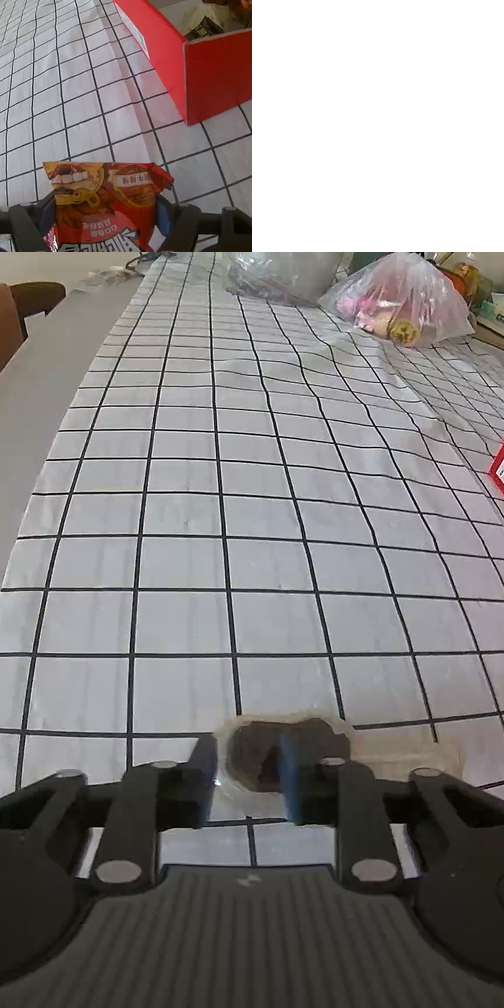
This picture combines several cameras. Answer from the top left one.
- Which is the far one, the open red box at (219, 63) or the spot at pixel (113, 42)?
- The spot at pixel (113, 42).
- How far away does the red snack packet at (106, 202) sit from the point where this was shot?
- 4.6 inches.
- How far off is the spot at pixel (124, 151) from whoever took this picture?
- 8.4 inches.
